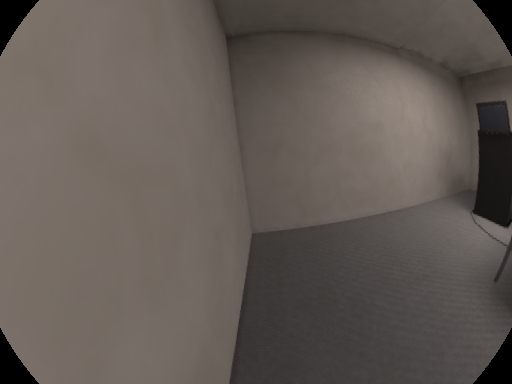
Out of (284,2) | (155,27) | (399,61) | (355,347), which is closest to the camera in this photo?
(155,27)

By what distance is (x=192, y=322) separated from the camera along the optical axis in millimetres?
440

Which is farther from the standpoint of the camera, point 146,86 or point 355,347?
point 355,347

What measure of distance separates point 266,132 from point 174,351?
7.163 feet

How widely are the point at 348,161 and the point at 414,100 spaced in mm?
1885

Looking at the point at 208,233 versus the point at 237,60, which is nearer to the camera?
the point at 208,233

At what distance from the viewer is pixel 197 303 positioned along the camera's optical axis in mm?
514

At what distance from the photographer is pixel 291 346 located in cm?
72.5

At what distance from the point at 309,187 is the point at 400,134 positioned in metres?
1.792

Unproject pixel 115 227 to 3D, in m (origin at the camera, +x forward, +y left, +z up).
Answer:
(0.252, 0.267, -0.068)

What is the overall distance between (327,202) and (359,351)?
1.902 m

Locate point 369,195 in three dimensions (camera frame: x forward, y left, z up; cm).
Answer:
(220.8, -167.9, -5.2)

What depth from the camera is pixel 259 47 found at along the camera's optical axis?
1.828 meters

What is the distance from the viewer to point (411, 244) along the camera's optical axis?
1.318 m

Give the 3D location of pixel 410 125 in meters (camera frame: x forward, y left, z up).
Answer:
(1.919, -2.535, 1.091)

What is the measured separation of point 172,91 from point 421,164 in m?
3.531

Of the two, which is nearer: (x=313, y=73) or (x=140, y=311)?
(x=140, y=311)

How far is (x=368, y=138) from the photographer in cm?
203.4

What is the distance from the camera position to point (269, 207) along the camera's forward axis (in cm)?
230.6

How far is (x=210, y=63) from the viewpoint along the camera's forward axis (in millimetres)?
1013

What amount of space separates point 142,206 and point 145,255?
11.4cm

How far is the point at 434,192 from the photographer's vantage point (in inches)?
83.52

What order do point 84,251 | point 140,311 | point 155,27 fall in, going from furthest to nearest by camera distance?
1. point 155,27
2. point 140,311
3. point 84,251
